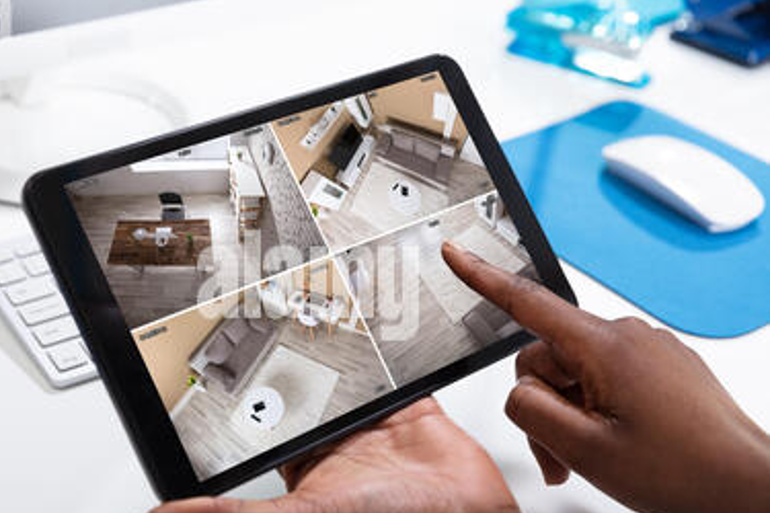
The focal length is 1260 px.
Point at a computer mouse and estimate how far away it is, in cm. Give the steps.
Location: (686, 181)
Edges: (606, 146), (760, 214)
Size in the image = √((760 - 606)² + (214 - 146)²) = 168 px
Real size ≈ 11.4 cm
Distance from the camera = focal length × real size / size in the image = 1260 × 11.4 / 168 = 85.5 cm
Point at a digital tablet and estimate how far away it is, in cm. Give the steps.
Location: (288, 269)
Edges: (87, 343), (514, 183)
Size in the image = √((514 - 87)² + (343 - 183)²) = 456 px
Real size ≈ 23.7 cm
Distance from the camera = focal length × real size / size in the image = 1260 × 23.7 / 456 = 65.5 cm
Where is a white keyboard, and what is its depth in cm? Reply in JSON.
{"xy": [33, 308], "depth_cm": 72.6}
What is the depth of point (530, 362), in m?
0.699
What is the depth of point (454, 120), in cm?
70.8
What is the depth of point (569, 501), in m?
0.665
